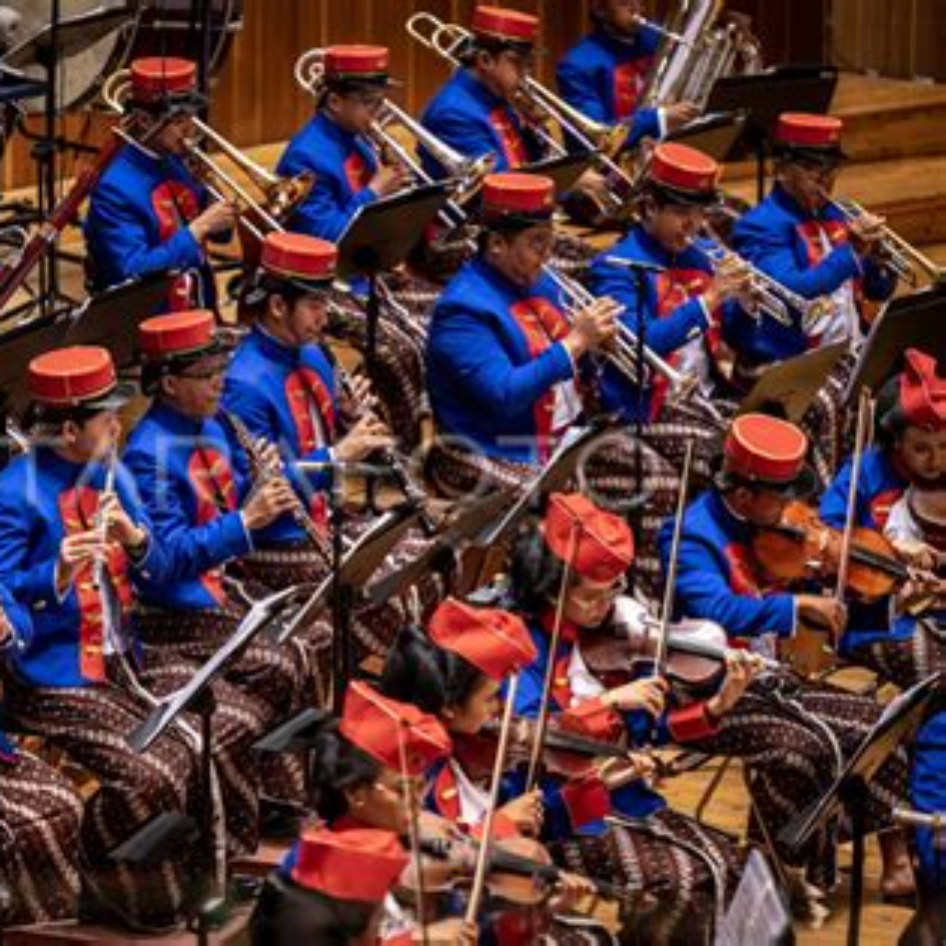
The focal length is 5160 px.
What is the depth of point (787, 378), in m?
13.503
